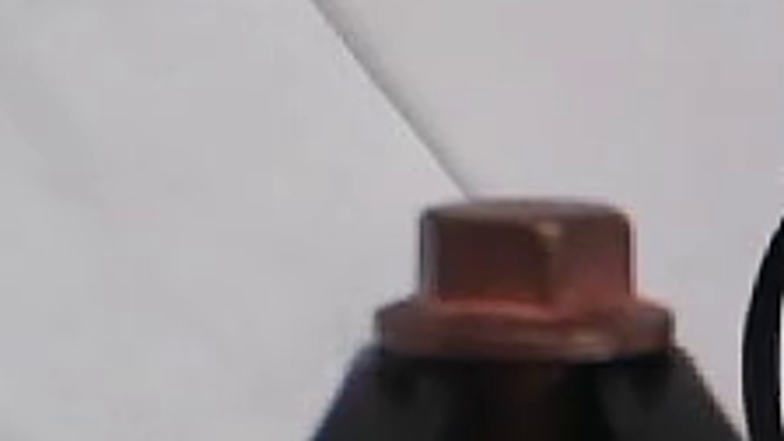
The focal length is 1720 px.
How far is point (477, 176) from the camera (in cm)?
92.7
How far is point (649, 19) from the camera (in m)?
0.877
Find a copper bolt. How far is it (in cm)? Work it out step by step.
Pixel: (530, 278)
Endpoints: (525, 201), (525, 362)
Size in the image = 362 - 201 = 161 px
Actual size ~ 1.1 cm
Depth = focal length * actual size / size in the image = 1720 * 1.1 / 161 = 11.8 cm
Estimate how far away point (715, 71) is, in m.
0.862
